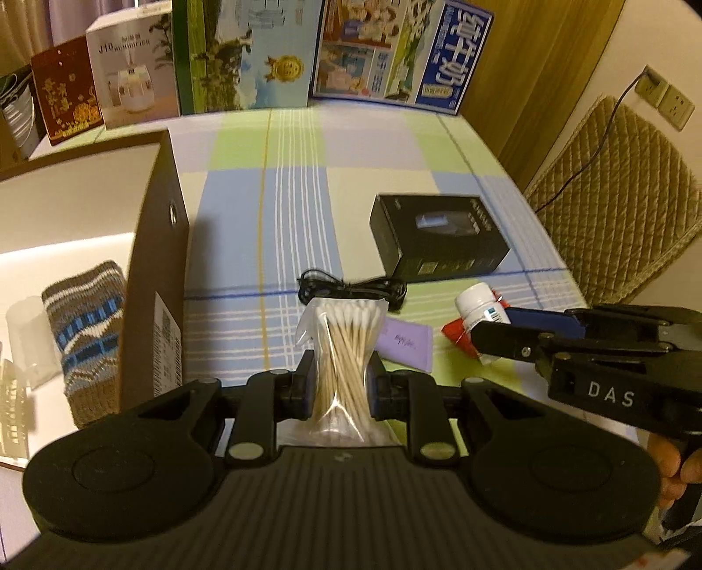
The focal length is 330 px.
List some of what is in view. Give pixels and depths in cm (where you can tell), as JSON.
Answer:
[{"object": "clear small container", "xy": [31, 333]}, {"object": "purple tube", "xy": [406, 344], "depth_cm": 26.0}, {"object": "quilted chair cushion", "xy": [614, 193], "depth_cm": 56.5}, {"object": "brown storage box", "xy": [154, 246], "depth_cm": 18.3}, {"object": "black cable", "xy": [351, 290]}, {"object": "knitted striped sock", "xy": [86, 333], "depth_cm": 19.8}]

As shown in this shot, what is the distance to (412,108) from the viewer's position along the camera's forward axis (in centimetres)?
52.7

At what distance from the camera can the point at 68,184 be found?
8.32 inches

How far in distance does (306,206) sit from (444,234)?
0.15 m

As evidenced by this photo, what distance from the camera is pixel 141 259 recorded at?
0.16 metres

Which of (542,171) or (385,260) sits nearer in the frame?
(385,260)

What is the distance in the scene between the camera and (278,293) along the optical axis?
0.29m

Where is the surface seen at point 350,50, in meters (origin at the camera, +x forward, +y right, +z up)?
(0.425, 0.011, 0.359)

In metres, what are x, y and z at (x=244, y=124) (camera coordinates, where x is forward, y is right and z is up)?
(0.425, -0.144, 0.224)

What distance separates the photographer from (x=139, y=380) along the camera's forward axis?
133 mm

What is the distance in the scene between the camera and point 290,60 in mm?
392

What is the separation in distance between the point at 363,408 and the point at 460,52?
0.56m

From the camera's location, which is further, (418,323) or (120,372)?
(418,323)

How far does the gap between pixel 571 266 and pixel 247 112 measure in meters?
0.83

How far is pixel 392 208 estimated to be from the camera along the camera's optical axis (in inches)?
11.90

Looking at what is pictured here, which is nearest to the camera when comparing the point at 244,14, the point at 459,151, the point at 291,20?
the point at 244,14

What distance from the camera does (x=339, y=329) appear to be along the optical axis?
5.88 inches

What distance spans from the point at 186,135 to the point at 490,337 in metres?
0.45
